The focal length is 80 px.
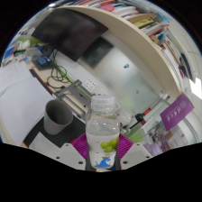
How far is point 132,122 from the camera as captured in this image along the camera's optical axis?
0.532 meters

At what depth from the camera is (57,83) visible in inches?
16.54

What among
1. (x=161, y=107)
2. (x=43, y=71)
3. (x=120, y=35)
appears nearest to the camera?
(x=120, y=35)

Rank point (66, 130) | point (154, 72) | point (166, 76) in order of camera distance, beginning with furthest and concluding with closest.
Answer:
point (154, 72) → point (166, 76) → point (66, 130)

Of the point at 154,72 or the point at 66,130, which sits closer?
the point at 66,130

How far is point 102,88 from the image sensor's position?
1.741 feet

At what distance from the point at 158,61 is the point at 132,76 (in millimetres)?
255

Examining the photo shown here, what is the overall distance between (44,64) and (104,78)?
0.440m

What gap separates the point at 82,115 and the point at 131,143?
0.327 metres

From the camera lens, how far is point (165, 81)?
342 mm

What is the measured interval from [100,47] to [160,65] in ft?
1.284

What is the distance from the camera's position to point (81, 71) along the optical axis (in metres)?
0.510

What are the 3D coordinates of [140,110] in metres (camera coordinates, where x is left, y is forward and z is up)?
(-0.330, 0.595, -0.083)

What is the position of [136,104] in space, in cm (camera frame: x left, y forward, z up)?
(-27.8, 58.2, -3.6)

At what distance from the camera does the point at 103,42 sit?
431 millimetres

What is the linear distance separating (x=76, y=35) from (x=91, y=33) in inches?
3.82

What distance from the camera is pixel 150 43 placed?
198 millimetres

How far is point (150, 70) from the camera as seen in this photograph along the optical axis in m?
0.448

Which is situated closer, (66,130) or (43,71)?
(66,130)

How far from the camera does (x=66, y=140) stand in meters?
0.233

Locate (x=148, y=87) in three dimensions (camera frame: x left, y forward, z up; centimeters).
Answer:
(-35.2, 51.2, 9.5)

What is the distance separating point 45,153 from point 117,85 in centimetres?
55.6

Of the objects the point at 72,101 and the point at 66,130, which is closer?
the point at 66,130
